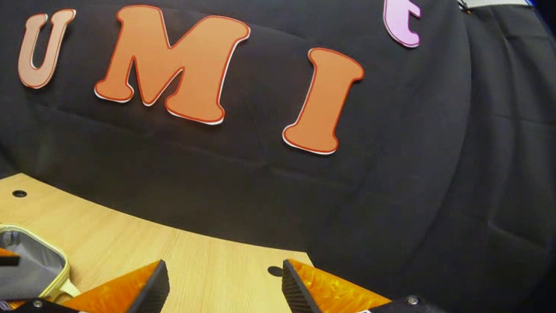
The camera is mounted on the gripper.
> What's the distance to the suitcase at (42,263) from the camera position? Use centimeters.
Close to 25cm.
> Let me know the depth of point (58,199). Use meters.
It's about 0.50m away.
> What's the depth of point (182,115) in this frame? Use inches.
It's roughly 21in from the lens.
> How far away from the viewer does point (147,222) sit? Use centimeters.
It's 61cm away.
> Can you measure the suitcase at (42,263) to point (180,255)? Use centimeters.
About 35cm apart.
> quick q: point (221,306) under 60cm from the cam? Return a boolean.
true
